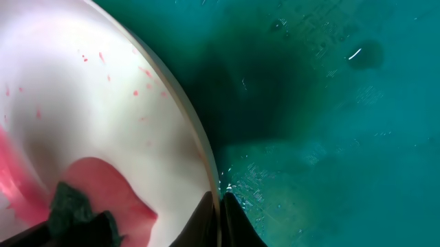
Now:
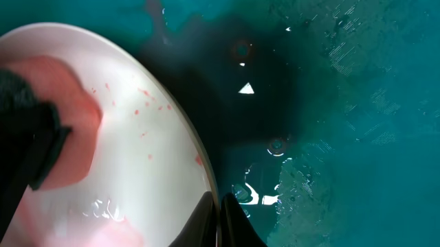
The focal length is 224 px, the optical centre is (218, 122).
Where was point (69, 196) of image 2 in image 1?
hidden
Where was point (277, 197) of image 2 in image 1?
hidden
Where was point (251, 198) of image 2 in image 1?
hidden
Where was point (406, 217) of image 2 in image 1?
[330, 235]
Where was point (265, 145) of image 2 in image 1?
moved
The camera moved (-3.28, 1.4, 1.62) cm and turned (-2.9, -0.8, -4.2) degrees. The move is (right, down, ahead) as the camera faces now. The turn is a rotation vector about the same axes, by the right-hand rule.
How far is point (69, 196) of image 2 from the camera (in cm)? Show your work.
Match in image 1: hidden, so can't triangulate
Estimated depth ≈ 13.8 cm
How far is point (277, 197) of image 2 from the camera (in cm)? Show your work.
Match in image 1: hidden, so can't triangulate
Estimated depth ≈ 12.2 cm
